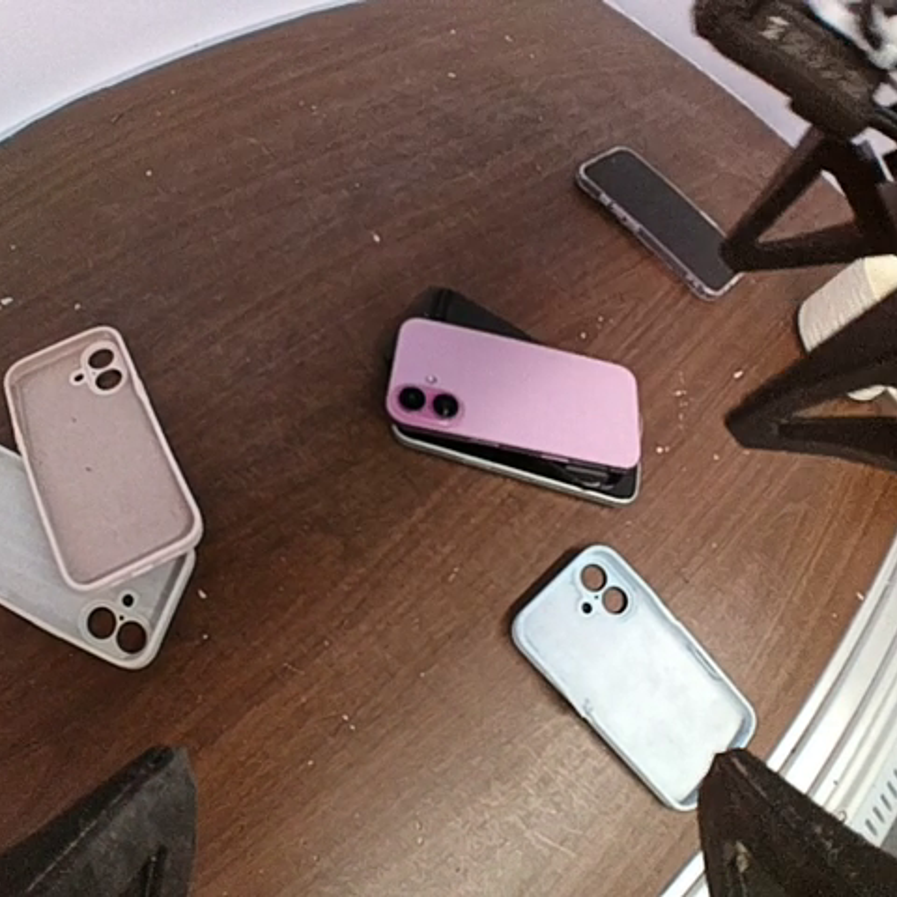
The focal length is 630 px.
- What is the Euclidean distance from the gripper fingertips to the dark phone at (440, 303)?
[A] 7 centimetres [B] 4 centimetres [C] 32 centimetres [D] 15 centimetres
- C
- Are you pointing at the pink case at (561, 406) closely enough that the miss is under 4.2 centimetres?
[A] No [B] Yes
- A
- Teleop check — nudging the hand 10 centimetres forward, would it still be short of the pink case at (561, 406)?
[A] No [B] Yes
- B
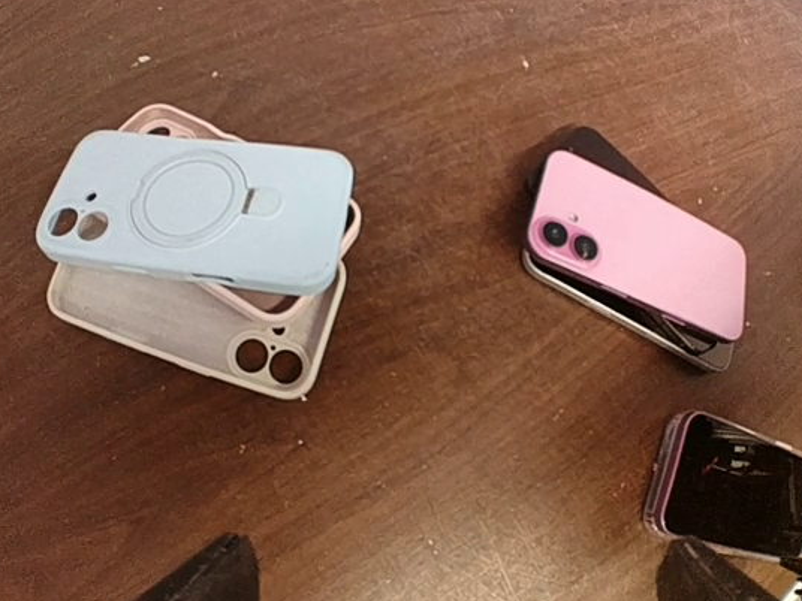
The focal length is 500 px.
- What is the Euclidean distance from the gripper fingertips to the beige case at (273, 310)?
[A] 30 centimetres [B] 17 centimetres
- B
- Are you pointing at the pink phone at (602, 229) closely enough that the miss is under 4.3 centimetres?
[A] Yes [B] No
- B
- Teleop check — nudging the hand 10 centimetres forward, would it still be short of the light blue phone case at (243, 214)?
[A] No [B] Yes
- B
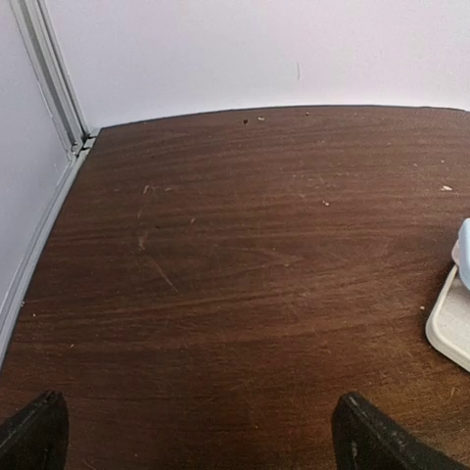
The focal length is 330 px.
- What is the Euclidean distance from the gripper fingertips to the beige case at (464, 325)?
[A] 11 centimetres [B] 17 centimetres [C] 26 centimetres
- B
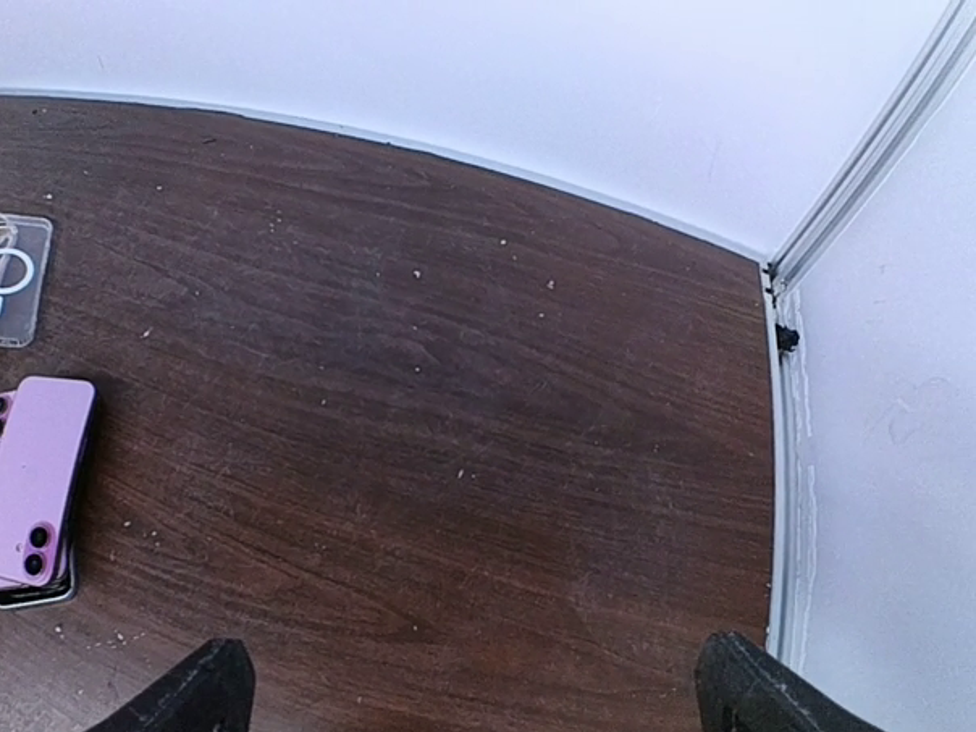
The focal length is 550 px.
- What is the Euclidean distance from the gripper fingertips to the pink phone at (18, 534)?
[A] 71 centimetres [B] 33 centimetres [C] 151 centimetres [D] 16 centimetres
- B
